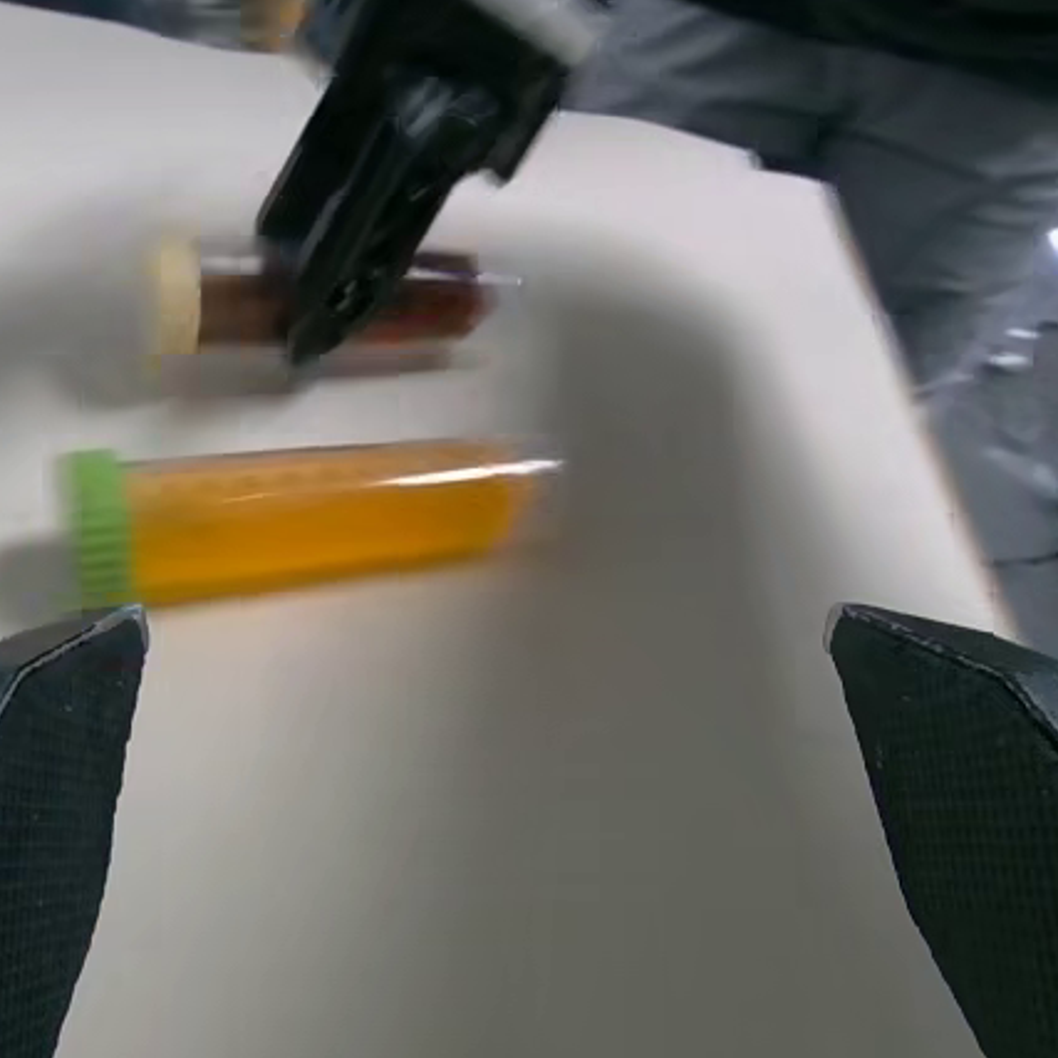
**Question:** If the image were rotated by two quarter turns, would the yellow tube sit on the left or right?
**Answer:** right

**Question:** If you push the green cap near (97, 501) toward the centre of the photo, on which side of it are you, right or left?
**Answer:** left

**Question:** Which vertical rule-of-thirds line is the green cap near (97, 501) farther from: right or left?
**Answer:** right

